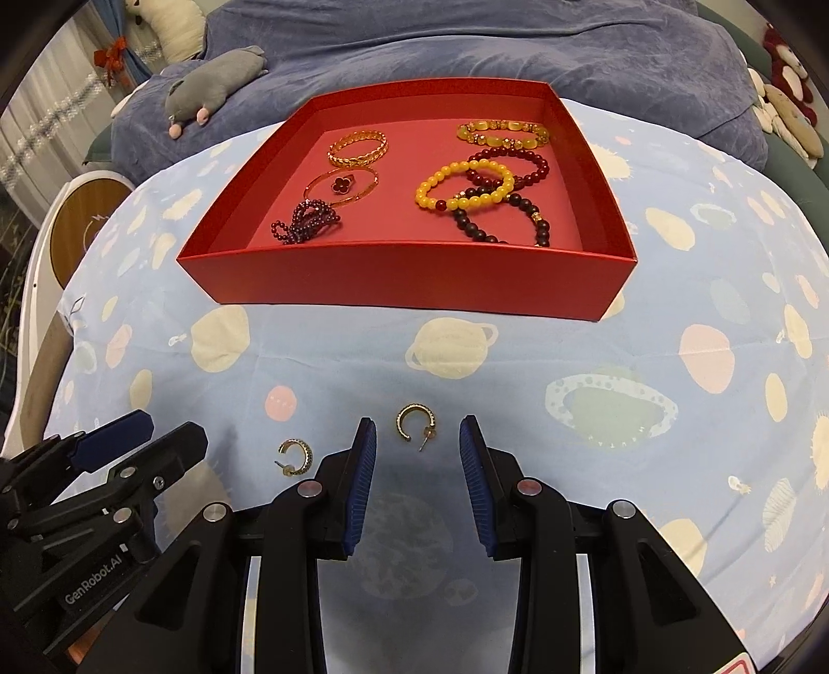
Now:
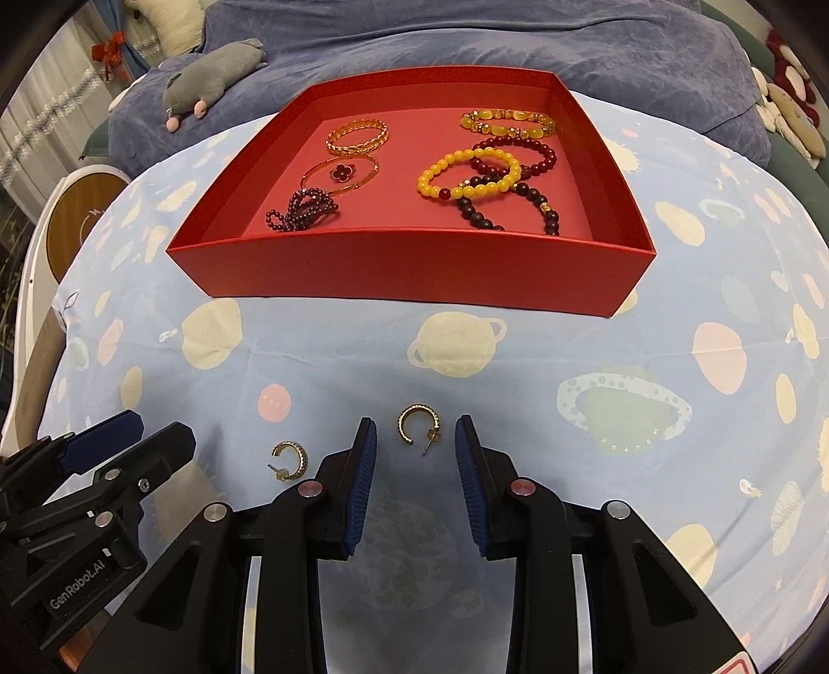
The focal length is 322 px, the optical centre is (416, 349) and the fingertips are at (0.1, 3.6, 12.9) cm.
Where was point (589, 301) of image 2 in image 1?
[577, 306]
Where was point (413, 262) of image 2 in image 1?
[411, 272]
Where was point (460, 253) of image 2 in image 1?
[455, 264]
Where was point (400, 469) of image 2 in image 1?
[398, 464]
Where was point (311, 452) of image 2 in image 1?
[315, 449]
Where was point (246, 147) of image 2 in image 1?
[252, 159]
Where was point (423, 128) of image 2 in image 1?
[421, 139]
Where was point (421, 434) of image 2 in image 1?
[418, 431]
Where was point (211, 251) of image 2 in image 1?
[218, 260]
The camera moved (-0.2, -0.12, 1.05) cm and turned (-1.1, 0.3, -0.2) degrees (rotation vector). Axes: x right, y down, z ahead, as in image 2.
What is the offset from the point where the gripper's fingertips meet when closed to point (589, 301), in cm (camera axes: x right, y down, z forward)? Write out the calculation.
Same point in image 1: (577, 306)
Lens distortion: too large to triangulate
Depth ≈ 13.1 cm
Right of the camera ≈ 7.9 cm
Down from the camera ≈ -2.2 cm
Offset = (right, down, depth) - fingertips = (7.9, -2.2, 13.1) - (0.1, 3.6, 12.9) = (7.8, -5.8, 0.2) cm
Between the fingers? no
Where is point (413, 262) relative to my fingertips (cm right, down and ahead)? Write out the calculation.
Same point in image 1: (411, 272)
Lens distortion: small
Without the rotation = (411, 272) rotated by (1.1, -0.3, 0.2) degrees = (410, 265)
Shift in x = 410 - 413 = -3 px, too small to triangulate
Depth ≈ 12.8 cm
Right of the camera = (x - centre x) × depth / focal length = (413 - 416) × 12.8 / 322 = -0.1 cm
Down from the camera = (y - centre y) × depth / focal length = (262 - 349) × 12.8 / 322 = -3.5 cm
Offset = (right, down, depth) - fingertips = (-0.1, -3.5, 12.8) - (0.1, 3.6, 12.9) = (-0.2, -7.1, -0.1) cm
Between the fingers? no
